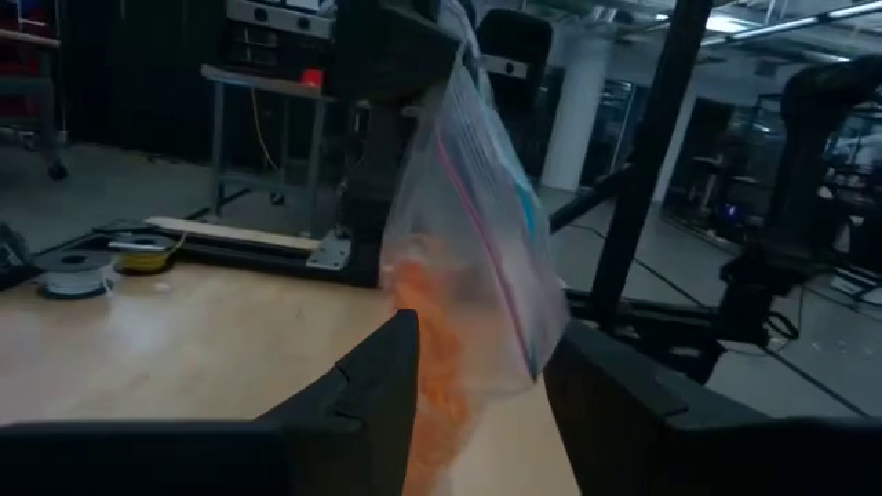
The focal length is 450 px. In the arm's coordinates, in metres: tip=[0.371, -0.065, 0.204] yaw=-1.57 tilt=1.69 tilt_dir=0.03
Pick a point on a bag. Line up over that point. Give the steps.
Bag: at (474, 262)
Going straight down, the gripper lands at: (485, 329)
Error right in the picture ≈ -0.006 m
Error up in the picture ≈ 0.003 m
Picture right, in the arm's axes = (cos(yaw), sin(yaw)) = (cos(-1.57), sin(-1.57)) = (0.001, -1.000)
Picture up, in the arm's axes = (-sin(yaw), cos(yaw)) = (1.000, 0.001)
Move = error right * picture right + error up * picture up = -0.006 * (0.001, -1.000) + 0.003 * (1.000, 0.001) = (0.003, 0.006) m
Target = tip + move = (0.371, -0.065) + (0.003, 0.006) = (0.374, -0.059) m
Length of the move = sqrt(0.003^2 + 0.006^2) = 0.007 m
Lined up to begin with (within 0.02 m)? 0.007 < 0.02, so yes
